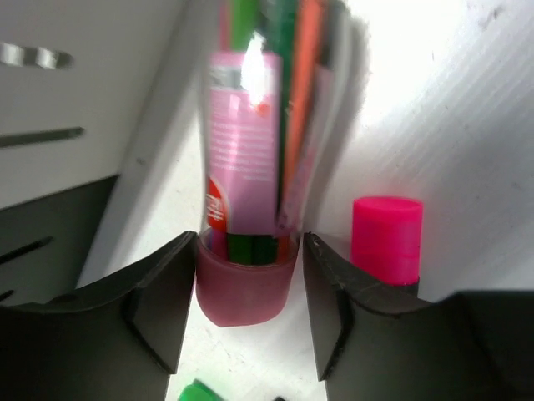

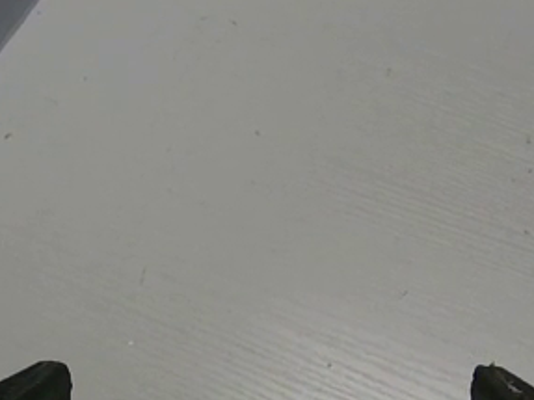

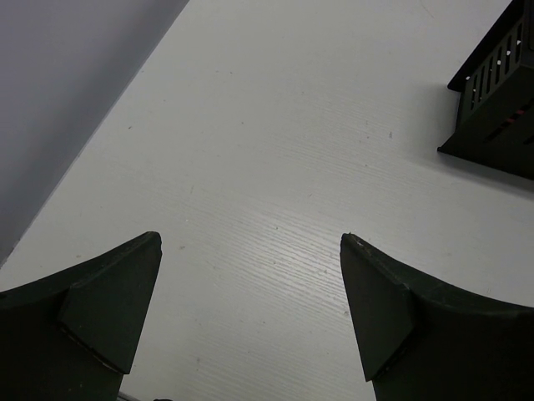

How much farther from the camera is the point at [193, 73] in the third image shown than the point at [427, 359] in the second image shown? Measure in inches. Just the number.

3.2

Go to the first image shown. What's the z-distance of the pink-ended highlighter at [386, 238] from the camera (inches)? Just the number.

4.9

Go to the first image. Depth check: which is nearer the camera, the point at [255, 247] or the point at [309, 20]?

point at [309, 20]

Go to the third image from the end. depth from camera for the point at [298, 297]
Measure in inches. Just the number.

6.5

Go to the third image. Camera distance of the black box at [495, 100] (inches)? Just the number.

11.5

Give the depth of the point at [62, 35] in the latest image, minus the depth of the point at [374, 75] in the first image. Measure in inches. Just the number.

8.7

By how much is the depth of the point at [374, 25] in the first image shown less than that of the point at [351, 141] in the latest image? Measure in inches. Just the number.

10.2

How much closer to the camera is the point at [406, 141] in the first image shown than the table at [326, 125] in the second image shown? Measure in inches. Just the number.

10.9

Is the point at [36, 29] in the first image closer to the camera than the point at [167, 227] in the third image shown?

yes

